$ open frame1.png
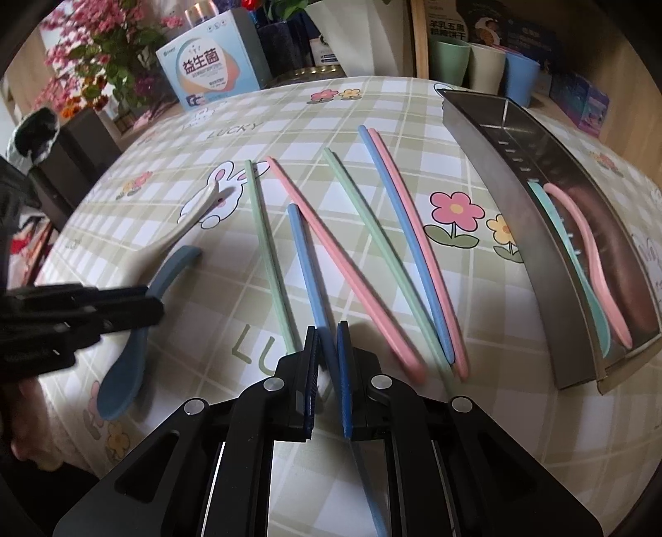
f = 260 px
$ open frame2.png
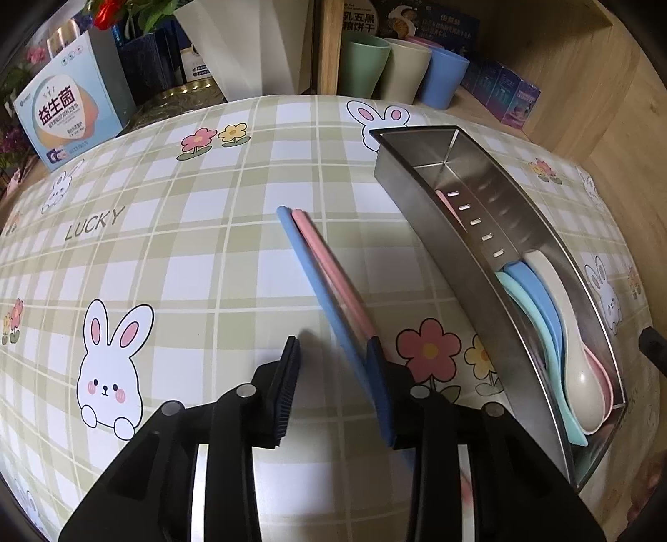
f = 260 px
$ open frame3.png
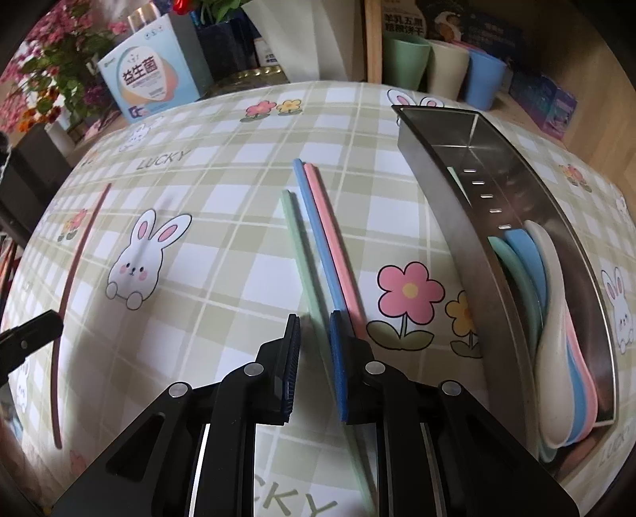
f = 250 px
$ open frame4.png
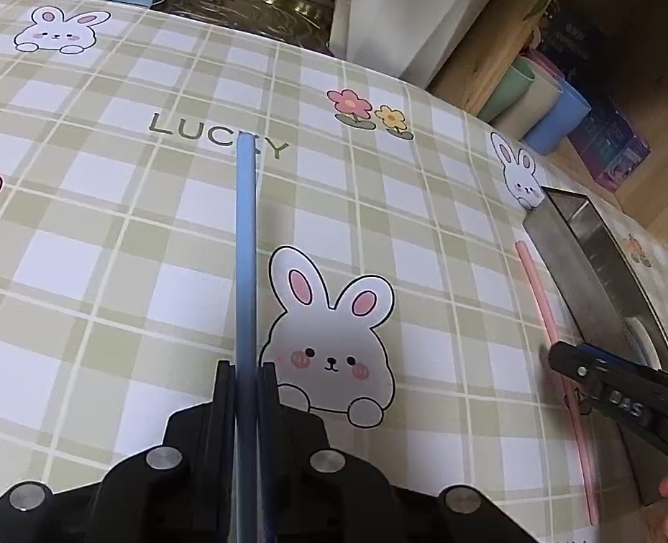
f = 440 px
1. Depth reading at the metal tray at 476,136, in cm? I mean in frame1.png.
15.5
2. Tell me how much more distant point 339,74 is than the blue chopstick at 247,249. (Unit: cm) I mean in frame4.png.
24.1
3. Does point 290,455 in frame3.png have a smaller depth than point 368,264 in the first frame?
yes
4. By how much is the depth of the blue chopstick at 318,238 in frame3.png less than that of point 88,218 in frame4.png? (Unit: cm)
4.2
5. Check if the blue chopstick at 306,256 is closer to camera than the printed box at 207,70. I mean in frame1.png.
yes
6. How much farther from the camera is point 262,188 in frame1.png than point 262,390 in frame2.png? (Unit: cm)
12.5
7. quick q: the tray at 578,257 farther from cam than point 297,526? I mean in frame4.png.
yes
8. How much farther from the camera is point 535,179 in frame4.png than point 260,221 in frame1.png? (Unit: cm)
26.8
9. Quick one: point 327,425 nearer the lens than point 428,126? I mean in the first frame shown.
yes
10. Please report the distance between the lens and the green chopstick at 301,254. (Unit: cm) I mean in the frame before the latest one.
15.2
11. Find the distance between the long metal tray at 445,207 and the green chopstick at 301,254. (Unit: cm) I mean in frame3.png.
9.6
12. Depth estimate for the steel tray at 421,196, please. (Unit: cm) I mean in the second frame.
14.6
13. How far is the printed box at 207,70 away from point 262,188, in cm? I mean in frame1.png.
52.8
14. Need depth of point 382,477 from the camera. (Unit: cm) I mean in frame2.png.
10.2
